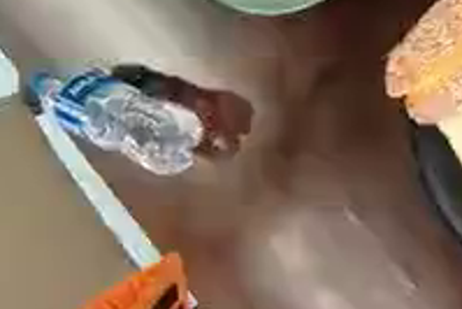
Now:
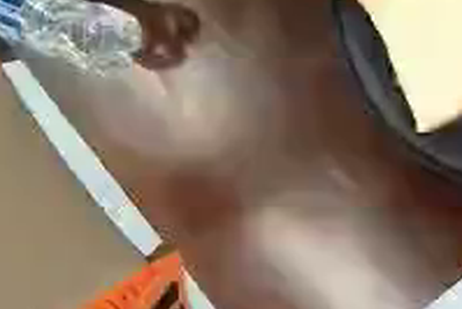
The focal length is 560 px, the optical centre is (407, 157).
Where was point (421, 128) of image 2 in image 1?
out of view
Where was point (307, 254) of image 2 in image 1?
out of view
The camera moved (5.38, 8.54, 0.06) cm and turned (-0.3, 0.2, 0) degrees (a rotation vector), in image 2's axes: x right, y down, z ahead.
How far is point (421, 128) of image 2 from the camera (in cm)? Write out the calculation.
Match in image 1: out of view, so can't triangulate
Depth ≈ 39.2 cm
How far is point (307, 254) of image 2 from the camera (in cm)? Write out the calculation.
Match in image 1: out of view, so can't triangulate
Depth ≈ 49.5 cm
